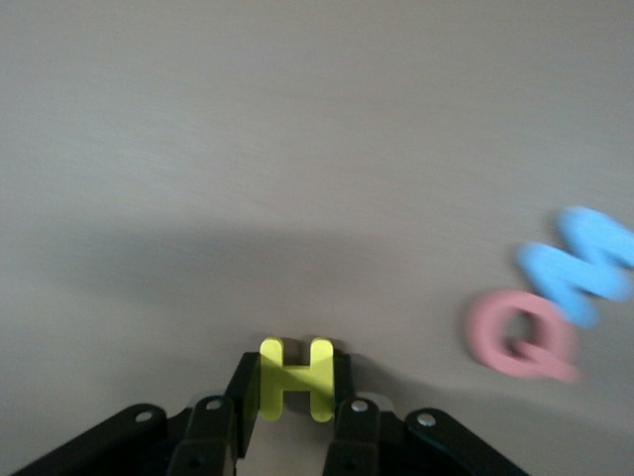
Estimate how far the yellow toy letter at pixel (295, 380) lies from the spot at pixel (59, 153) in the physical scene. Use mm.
About 155mm apart.

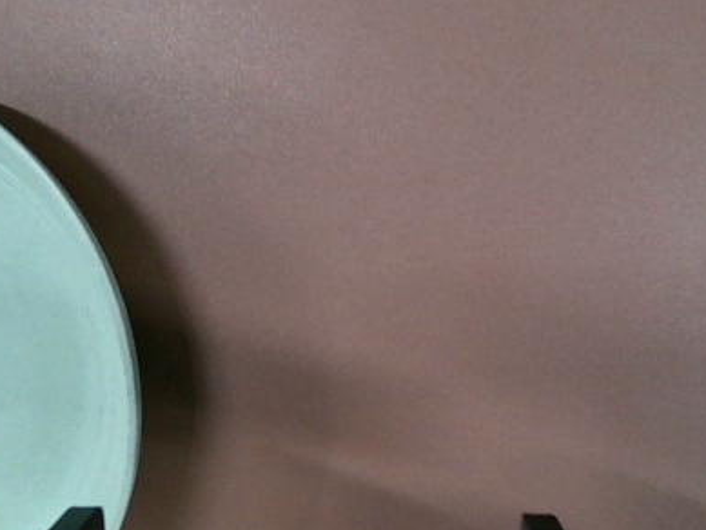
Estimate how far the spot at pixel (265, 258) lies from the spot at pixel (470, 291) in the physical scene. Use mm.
About 63mm apart.

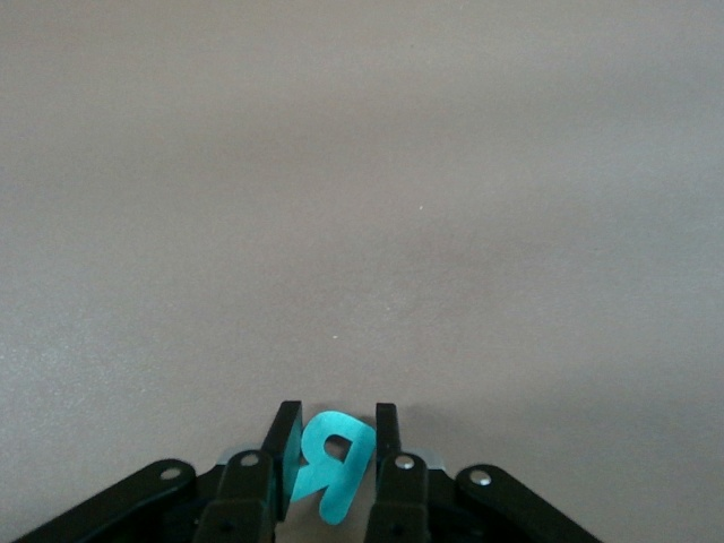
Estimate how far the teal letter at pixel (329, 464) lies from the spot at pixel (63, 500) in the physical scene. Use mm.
About 92mm apart.

